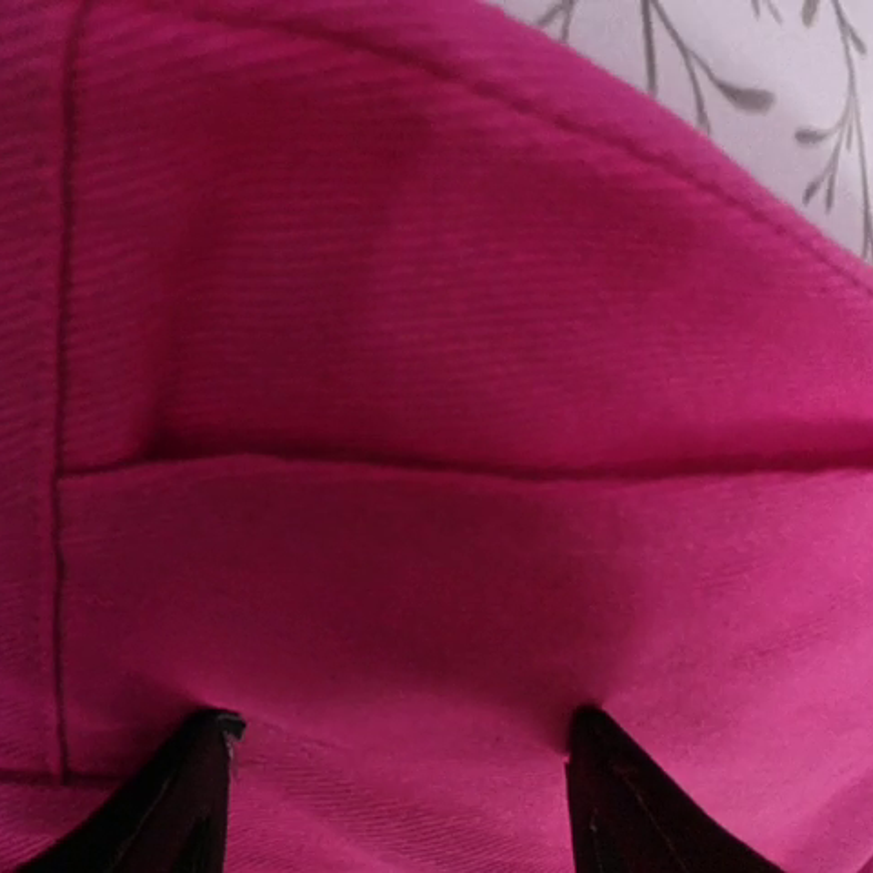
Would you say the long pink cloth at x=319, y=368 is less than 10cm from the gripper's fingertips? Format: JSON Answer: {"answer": true}
